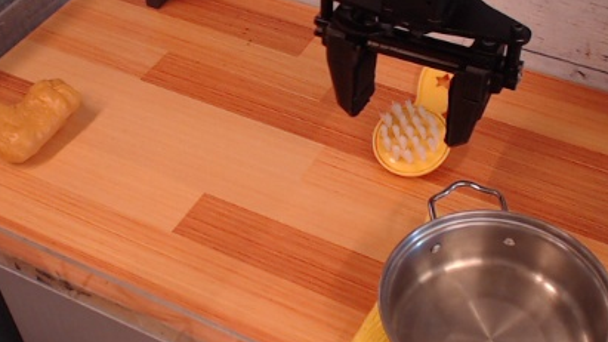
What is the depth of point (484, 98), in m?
0.405
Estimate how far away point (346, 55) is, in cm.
42.3
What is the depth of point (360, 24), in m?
0.425
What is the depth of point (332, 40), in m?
0.421
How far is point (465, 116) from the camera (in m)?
0.415
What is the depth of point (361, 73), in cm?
44.2
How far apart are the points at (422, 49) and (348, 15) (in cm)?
3.8
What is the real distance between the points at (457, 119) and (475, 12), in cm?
5.0
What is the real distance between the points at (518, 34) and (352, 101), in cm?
9.2
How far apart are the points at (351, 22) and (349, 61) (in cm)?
1.8
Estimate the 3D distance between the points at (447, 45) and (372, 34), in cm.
3.5
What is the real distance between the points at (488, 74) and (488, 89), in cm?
1.3
